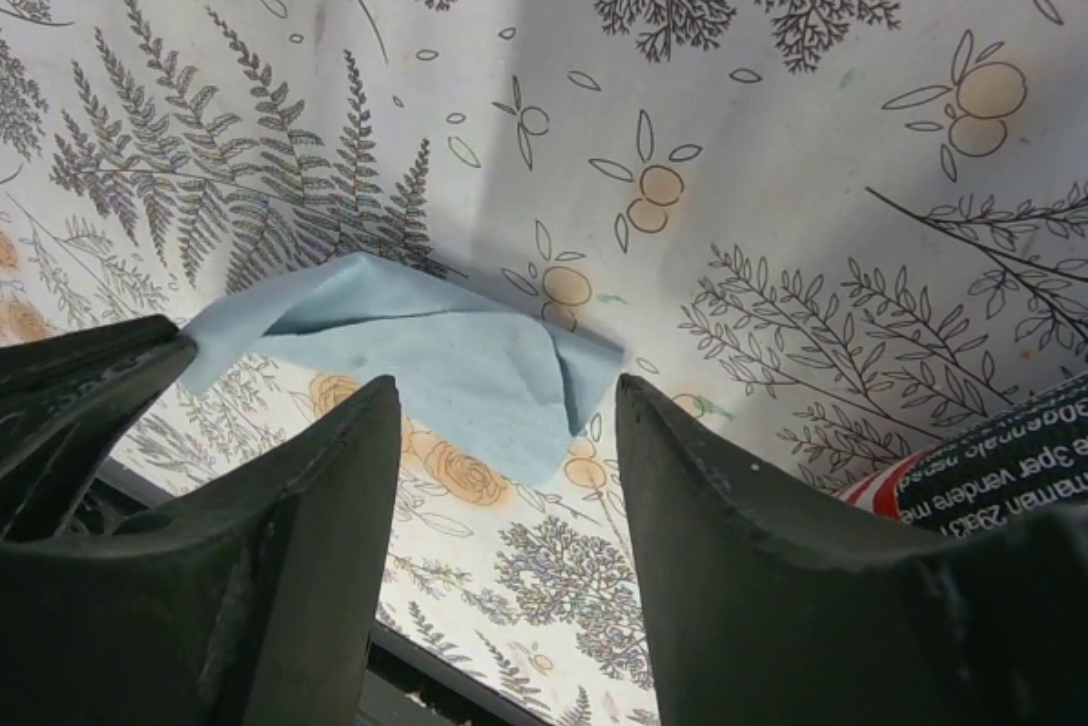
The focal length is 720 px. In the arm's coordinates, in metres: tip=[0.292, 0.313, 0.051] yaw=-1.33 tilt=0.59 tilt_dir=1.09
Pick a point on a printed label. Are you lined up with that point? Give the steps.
Printed label: pixel (997, 449)
Spot straight below the gripper: (574, 313)
Offset right in the image ≈ 0.084 m
Offset up in the image ≈ 0.019 m (measured parallel to the ground, though from here the point appears below the landing spot)
Image right, in the arm's axes = (cos(yaw), sin(yaw)) = (cos(-1.33), sin(-1.33)) = (0.238, -0.971)
Image up, in the arm's axes = (-sin(yaw), cos(yaw)) = (0.971, 0.238)
Move = offset right × image right + offset up × image up = 0.084 × (0.238, -0.971) + 0.019 × (0.971, 0.238) = (0.038, -0.077) m
Goal = tip + move = (0.292, 0.313) + (0.038, -0.077) = (0.330, 0.236) m
Distance to move = √(0.038² + (-0.077)²) = 0.086 m
Lined up (within 0.02 m)? 0.086 ≥ 0.02, so no
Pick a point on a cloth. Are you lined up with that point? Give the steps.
Cloth: pixel (452, 352)
Spot straight below the gripper: (574, 313)
Offset right in the image ≈ -0.032 m
Offset up in the image ≈ -0.016 m
Image right, in the arm's axes = (cos(yaw), sin(yaw)) = (cos(-1.33), sin(-1.33)) = (0.238, -0.971)
Image up, in the arm's axes = (-sin(yaw), cos(yaw)) = (0.971, 0.238)
Move = offset right × image right + offset up × image up = -0.032 × (0.238, -0.971) + (-0.016) × (0.971, 0.238) = (-0.023, 0.027) m
Goal = tip + move = (0.292, 0.313) + (-0.023, 0.027) = (0.269, 0.340) m
Distance to move = √((-0.023)² + 0.027²) = 0.035 m
Lined up (within 0.02 m)? 0.035 ≥ 0.02, so no
